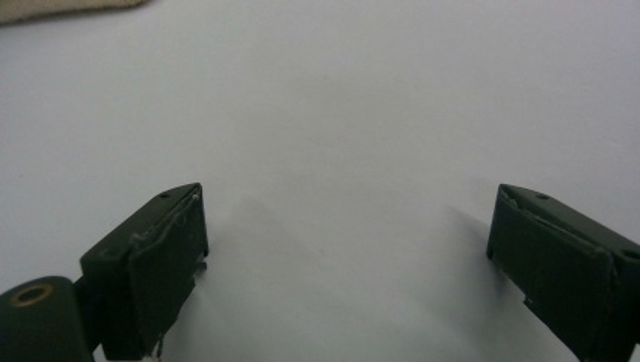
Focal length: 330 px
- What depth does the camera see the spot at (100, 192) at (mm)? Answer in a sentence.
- The scene depth at the spot at (100, 192) is 110 mm.
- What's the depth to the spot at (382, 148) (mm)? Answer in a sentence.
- Judging by eye, the spot at (382, 148) is 118 mm from the camera.
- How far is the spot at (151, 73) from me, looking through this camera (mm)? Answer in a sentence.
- The distance between the lens and the spot at (151, 73) is 135 mm.
